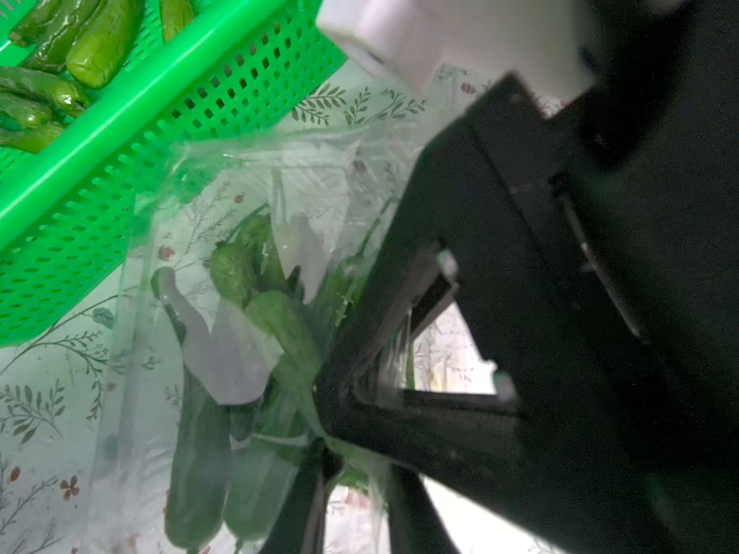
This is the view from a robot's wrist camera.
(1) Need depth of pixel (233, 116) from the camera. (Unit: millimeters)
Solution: 163 mm
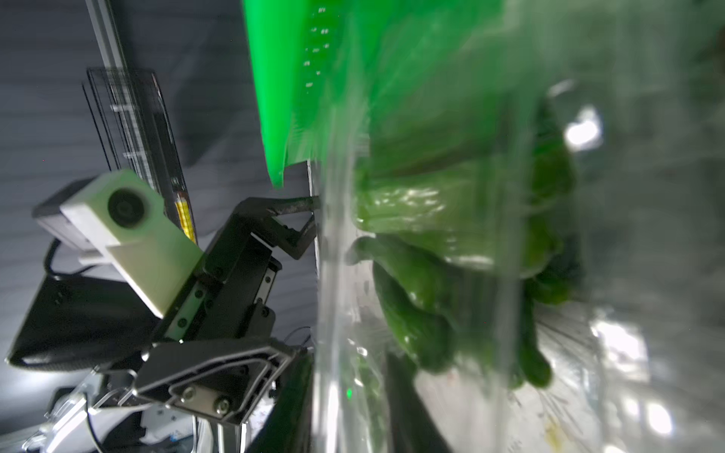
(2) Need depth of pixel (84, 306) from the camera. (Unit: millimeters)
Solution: 181 mm
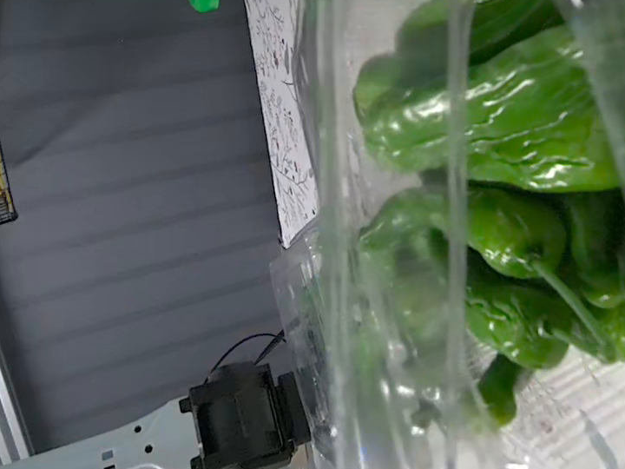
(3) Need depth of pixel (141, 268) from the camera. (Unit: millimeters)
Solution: 803 mm
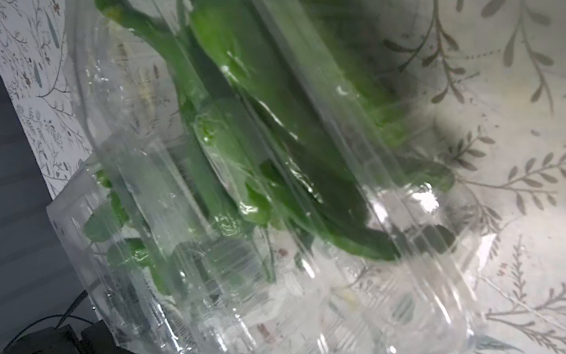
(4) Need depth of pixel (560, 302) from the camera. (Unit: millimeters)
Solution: 122 mm
